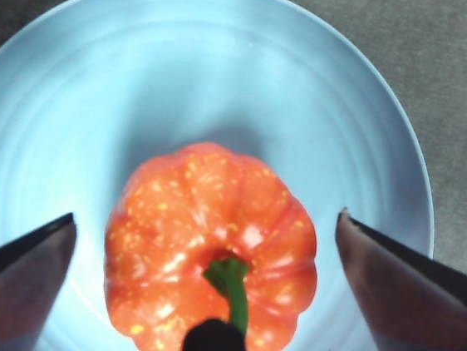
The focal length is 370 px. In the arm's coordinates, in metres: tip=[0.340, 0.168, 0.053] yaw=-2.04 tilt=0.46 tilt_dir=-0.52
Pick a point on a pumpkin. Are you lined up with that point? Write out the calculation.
Pumpkin: pixel (209, 247)
Where the gripper would land: (207, 222)
Error right in the picture ≈ 0.000 m
Error up in the picture ≈ -0.005 m
Picture right, in the arm's axes = (cos(yaw), sin(yaw)) = (cos(-2.04), sin(-2.04)) = (-0.452, -0.892)
Picture up, in the arm's axes = (-sin(yaw), cos(yaw)) = (0.892, -0.452)
Move = error right × picture right + error up × picture up = 0.000 × (-0.452, -0.892) + (-0.005) × (0.892, -0.452) = (-0.004, 0.002) m
Goal = tip + move = (0.340, 0.168) + (-0.004, 0.002) = (0.336, 0.170) m
Distance to move = √((-0.004)² + 0.002²) = 0.004 m
Lined up (within 0.02 m)? 0.004 < 0.02, so yes
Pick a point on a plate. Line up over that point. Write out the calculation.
Plate: pixel (185, 77)
Where the gripper would land: (207, 222)
Error right in the picture ≈ -0.011 m
Error up in the picture ≈ 0.063 m
Picture right, in the arm's axes = (cos(yaw), sin(yaw)) = (cos(-2.04), sin(-2.04)) = (-0.452, -0.892)
Picture up, in the arm's axes = (-sin(yaw), cos(yaw)) = (0.892, -0.452)
Move = error right × picture right + error up × picture up = -0.011 × (-0.452, -0.892) + 0.063 × (0.892, -0.452) = (0.061, -0.019) m
Goal = tip + move = (0.340, 0.168) + (0.061, -0.019) = (0.401, 0.149) m
Distance to move = √(0.061² + (-0.019)²) = 0.064 m
Lined up before moving (within 0.02 m)? 0.064 ≥ 0.02, so no
